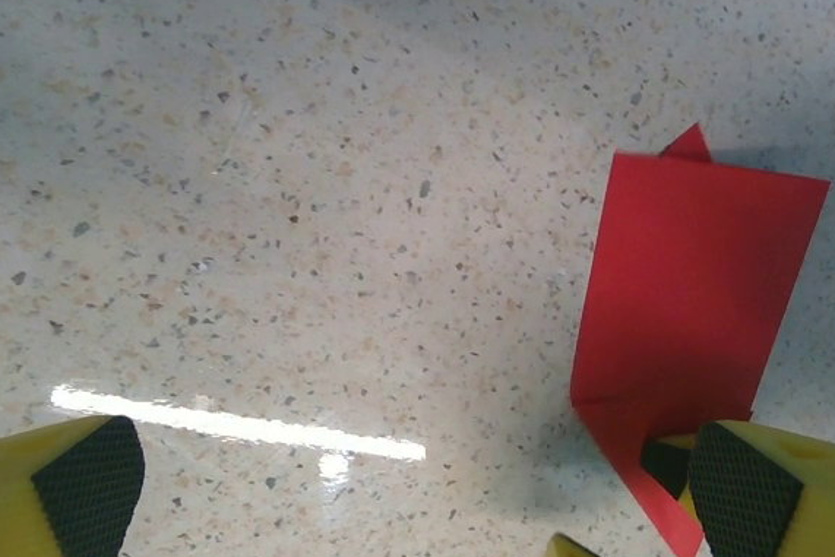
The axial distance from the jaws to the paper at pixel <692, 282> is 133 millimeters.
Centering the tool tip on the paper at pixel <692, 282> calls for a sideways translation of 114 millimeters right.
